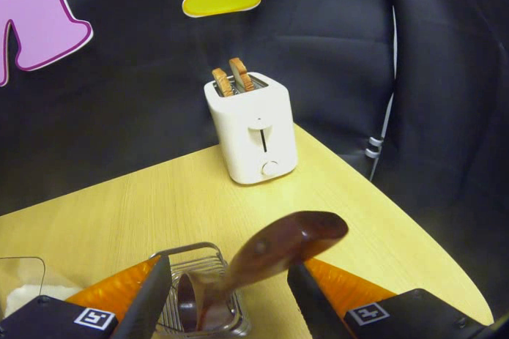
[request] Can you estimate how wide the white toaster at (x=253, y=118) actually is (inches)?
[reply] My estimate is 4.4in.
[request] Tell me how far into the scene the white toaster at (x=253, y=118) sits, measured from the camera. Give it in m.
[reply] Roughly 0.313m from the viewpoint.
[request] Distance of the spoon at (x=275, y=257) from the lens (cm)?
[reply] Maybe 9.9cm.
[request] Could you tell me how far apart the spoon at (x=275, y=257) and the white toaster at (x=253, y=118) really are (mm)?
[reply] Somewhere around 244mm.
